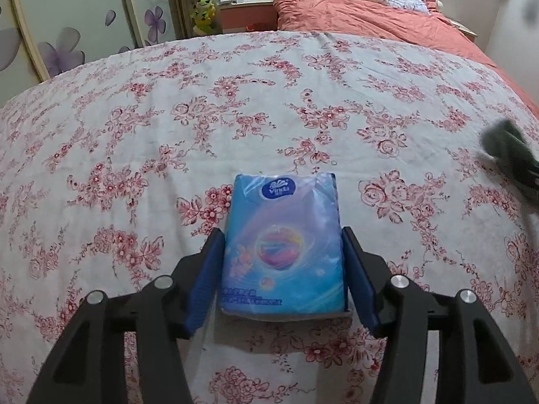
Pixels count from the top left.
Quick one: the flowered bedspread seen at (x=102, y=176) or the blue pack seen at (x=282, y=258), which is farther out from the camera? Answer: the flowered bedspread
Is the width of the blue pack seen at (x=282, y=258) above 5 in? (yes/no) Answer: no
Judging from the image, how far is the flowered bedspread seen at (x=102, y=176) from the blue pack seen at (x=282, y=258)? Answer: 15.3 cm
